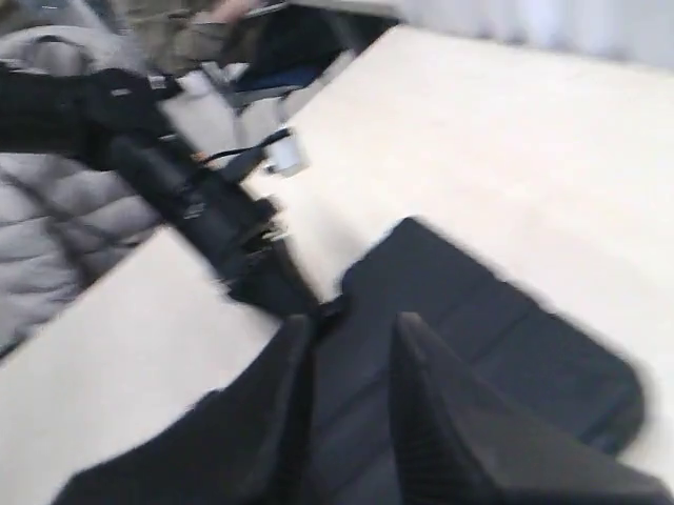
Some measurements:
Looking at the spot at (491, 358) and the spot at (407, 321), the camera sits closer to the spot at (407, 321).
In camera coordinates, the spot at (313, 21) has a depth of 1205 mm.
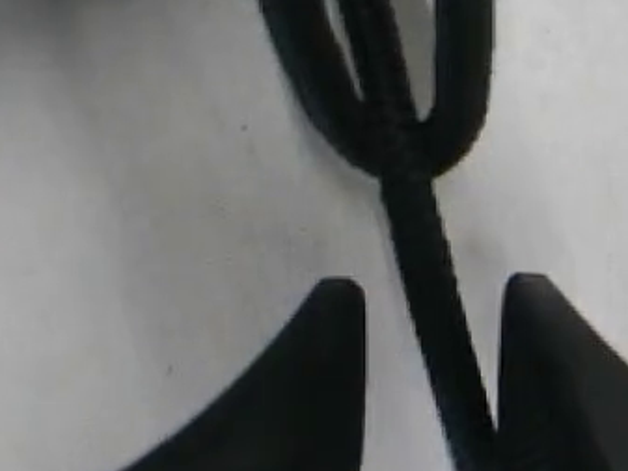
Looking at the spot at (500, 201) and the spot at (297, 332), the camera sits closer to the spot at (297, 332).
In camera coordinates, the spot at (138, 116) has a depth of 146 mm.
